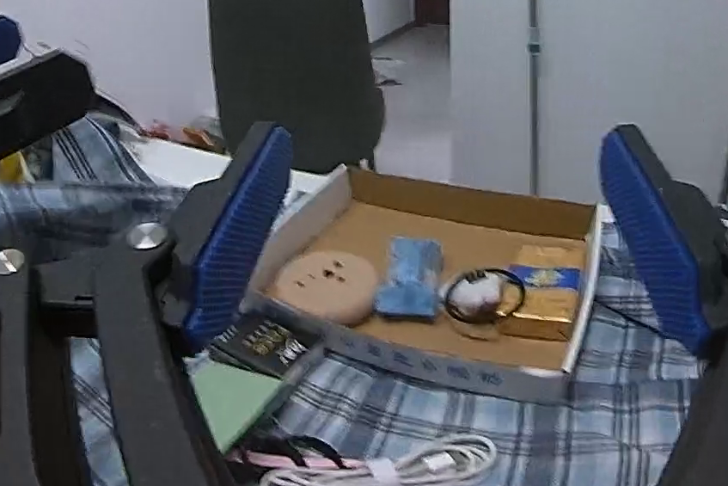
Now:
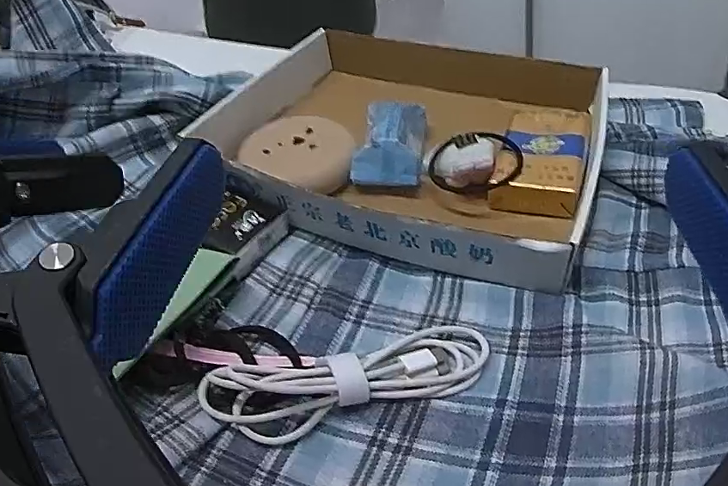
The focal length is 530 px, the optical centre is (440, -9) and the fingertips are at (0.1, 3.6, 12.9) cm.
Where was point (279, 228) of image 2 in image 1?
[317, 353]
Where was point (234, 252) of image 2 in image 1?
[281, 376]
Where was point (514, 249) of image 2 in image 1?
[517, 375]
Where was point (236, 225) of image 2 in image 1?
[281, 352]
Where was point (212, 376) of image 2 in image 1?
[272, 476]
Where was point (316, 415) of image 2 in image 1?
out of view
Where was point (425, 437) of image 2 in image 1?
out of view
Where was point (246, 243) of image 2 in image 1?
[290, 367]
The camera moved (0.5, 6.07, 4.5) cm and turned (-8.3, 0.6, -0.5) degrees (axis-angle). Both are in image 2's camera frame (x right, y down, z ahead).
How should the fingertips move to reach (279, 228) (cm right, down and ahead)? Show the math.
In image 1: (317, 353)
Lens distortion: too large to triangulate
Depth by eye ≈ 26.6 cm
Right of the camera ≈ -9.0 cm
Down from the camera ≈ 13.3 cm
Offset = (right, down, depth) - fingertips = (-9.0, 13.3, 26.6) - (0.1, 3.6, 12.9) = (-9.1, 9.7, 13.7) cm
Between the fingers? no
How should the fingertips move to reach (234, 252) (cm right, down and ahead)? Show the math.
In image 1: (281, 376)
Lens distortion: too large to triangulate
Depth by eye ≈ 23.4 cm
Right of the camera ≈ -10.6 cm
Down from the camera ≈ 13.4 cm
Offset = (right, down, depth) - fingertips = (-10.6, 13.4, 23.4) - (0.1, 3.6, 12.9) = (-10.7, 9.8, 10.5) cm
Between the fingers? no
